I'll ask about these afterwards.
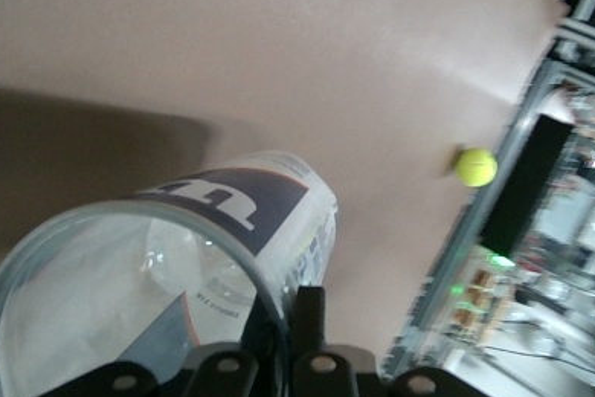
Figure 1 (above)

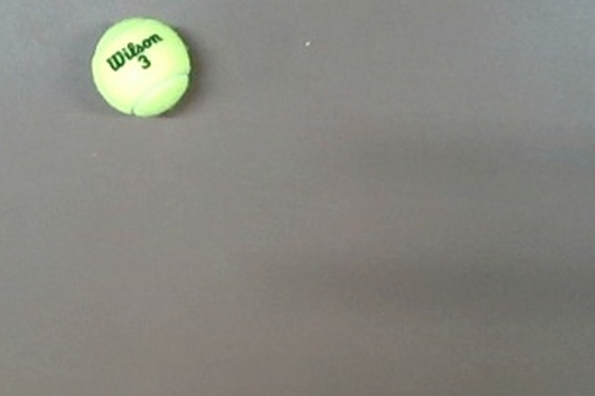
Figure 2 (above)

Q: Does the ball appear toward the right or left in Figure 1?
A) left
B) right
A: B
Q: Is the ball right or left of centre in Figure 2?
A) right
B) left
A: B
